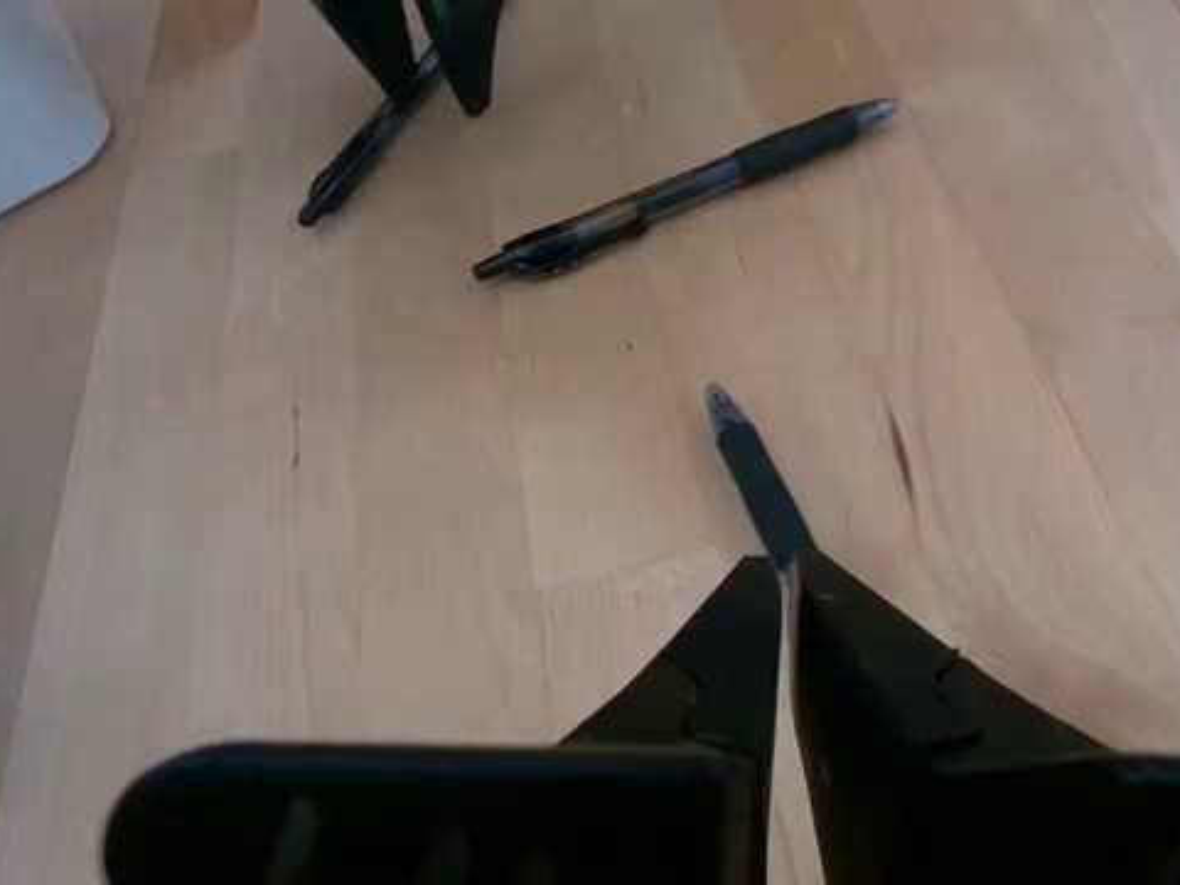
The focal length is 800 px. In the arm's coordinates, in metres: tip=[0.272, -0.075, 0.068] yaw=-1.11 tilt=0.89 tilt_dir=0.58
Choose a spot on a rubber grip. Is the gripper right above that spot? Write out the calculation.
Rubber grip: pixel (824, 133)
Where the gripper would land: (799, 713)
Error right in the picture ≈ 0.019 m
Error up in the picture ≈ 0.170 m
Picture right, in the arm's axes = (cos(yaw), sin(yaw)) = (cos(-1.11), sin(-1.11)) = (0.445, -0.896)
Picture up, in the arm's axes = (-sin(yaw), cos(yaw)) = (0.896, 0.445)
Move = error right × picture right + error up × picture up = 0.019 × (0.445, -0.896) + 0.170 × (0.896, 0.445) = (0.161, 0.059) m
New position = tip + move = (0.272, -0.075) + (0.161, 0.059) = (0.433, -0.016) m
Distance to move = √(0.161² + 0.059²) = 0.171 m
Lined up (within 0.02 m)? 0.171 ≥ 0.02, so no
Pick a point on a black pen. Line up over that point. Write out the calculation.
Black pen: pixel (556, 247)
Where the gripper would land: (799, 713)
Error right in the picture ≈ -0.066 m
Error up in the picture ≈ 0.138 m
Picture right, in the arm's axes = (cos(yaw), sin(yaw)) = (cos(-1.11), sin(-1.11)) = (0.445, -0.896)
Picture up, in the arm's axes = (-sin(yaw), cos(yaw)) = (0.896, 0.445)
Move = error right × picture right + error up × picture up = -0.066 × (0.445, -0.896) + 0.138 × (0.896, 0.445) = (0.094, 0.121) m
New position = tip + move = (0.272, -0.075) + (0.094, 0.121) = (0.366, 0.046) m
Distance to move = √(0.094² + 0.121²) = 0.153 m
Lined up to begin with (within 0.02 m)? 0.153 ≥ 0.02, so no
